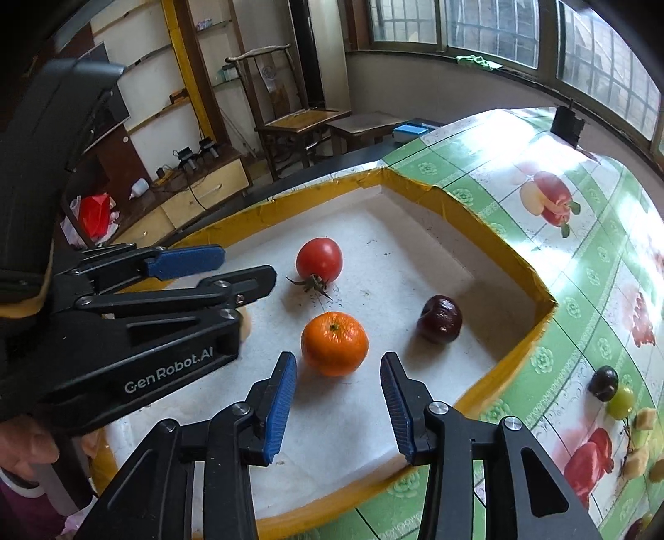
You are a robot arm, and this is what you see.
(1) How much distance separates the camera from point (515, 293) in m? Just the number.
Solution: 0.138
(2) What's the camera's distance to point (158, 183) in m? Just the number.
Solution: 1.383
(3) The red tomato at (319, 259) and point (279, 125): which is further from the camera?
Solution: point (279, 125)
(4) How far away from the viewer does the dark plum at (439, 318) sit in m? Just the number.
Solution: 0.137
